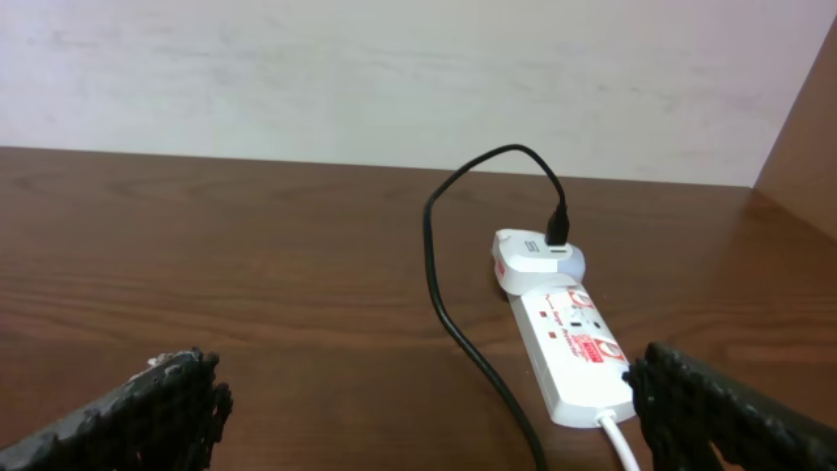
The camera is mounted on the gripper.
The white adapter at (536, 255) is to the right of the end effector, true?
yep
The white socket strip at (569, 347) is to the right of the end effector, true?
yep
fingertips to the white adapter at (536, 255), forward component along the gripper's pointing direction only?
roughly 23.3 cm
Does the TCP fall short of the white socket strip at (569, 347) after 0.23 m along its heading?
nope
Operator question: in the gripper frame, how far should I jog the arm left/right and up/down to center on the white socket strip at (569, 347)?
right 10.9 cm and down 12.8 cm
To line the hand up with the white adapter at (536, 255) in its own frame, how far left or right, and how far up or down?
right 9.7 cm and down 8.7 cm
